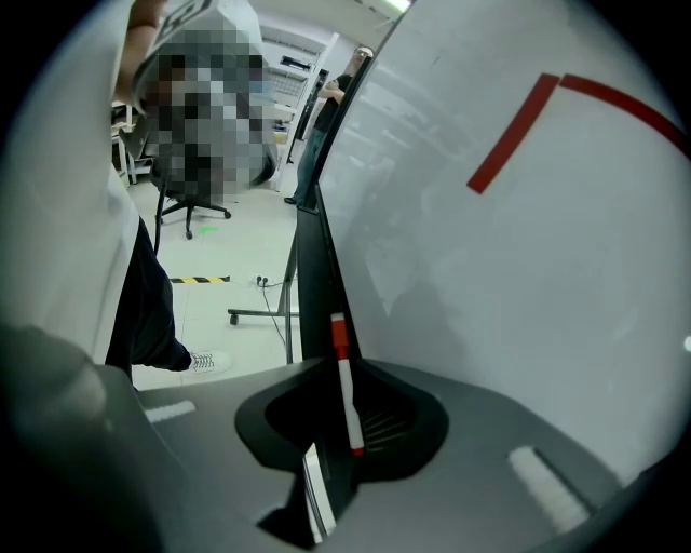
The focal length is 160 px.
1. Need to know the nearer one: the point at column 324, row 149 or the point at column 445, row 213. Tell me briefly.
The point at column 445, row 213.
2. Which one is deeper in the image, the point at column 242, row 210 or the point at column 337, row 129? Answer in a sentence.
The point at column 242, row 210 is farther.
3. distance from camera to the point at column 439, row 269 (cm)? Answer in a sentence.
I'd say 7.7 cm.
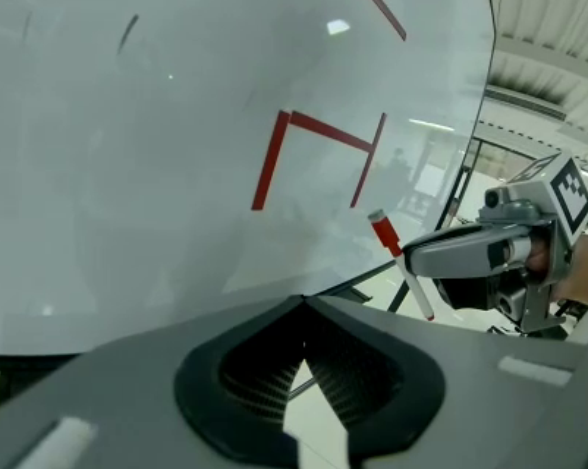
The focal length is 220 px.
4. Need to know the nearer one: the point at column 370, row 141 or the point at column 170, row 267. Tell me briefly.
The point at column 170, row 267.
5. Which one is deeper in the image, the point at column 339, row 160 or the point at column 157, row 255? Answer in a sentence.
The point at column 339, row 160 is farther.
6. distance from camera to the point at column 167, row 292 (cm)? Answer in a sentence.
I'd say 16.7 cm.
